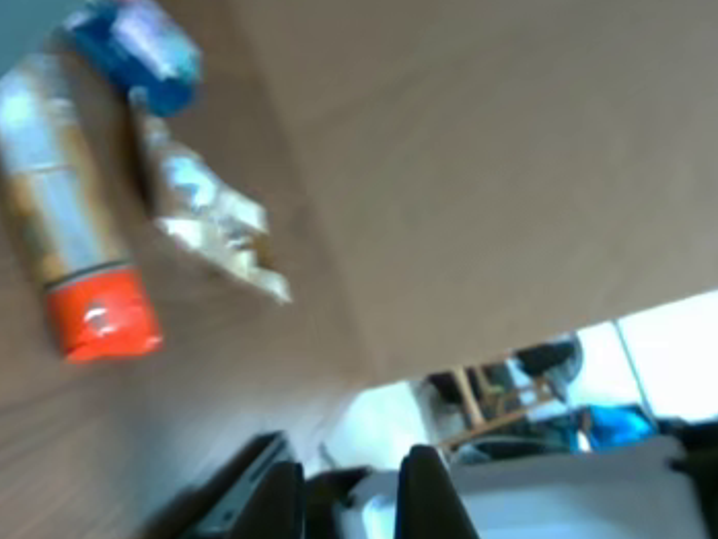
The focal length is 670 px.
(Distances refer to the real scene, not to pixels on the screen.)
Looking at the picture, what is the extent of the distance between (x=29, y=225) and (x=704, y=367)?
3.410 m

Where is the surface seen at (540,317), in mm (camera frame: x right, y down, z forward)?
(242, 65, 925)

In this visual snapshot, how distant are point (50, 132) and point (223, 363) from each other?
275mm

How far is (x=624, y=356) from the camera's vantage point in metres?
3.490

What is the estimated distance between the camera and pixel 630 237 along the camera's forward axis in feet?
2.863

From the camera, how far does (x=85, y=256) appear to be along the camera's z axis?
0.463 metres

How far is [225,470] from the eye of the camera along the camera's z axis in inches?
23.36

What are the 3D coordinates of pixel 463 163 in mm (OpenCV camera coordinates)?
(139, -143, 911)

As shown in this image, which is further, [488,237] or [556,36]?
[488,237]

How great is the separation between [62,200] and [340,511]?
0.961 feet

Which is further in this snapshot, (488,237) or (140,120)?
(488,237)

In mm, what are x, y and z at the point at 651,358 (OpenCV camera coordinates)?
(1408, 433, 3346)

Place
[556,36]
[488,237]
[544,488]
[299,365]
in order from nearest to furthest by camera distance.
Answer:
[544,488]
[299,365]
[556,36]
[488,237]

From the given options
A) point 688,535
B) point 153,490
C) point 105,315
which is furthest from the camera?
point 153,490

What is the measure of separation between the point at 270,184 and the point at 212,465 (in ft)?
1.331

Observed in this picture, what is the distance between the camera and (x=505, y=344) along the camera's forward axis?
94.5 cm

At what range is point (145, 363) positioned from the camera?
1.769 ft

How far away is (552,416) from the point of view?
150.39 inches

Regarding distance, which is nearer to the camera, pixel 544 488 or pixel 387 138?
pixel 544 488

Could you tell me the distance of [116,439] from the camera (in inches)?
19.00

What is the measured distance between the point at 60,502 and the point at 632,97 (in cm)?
76.6

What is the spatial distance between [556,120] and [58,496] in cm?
71.7

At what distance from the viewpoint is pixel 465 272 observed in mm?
939
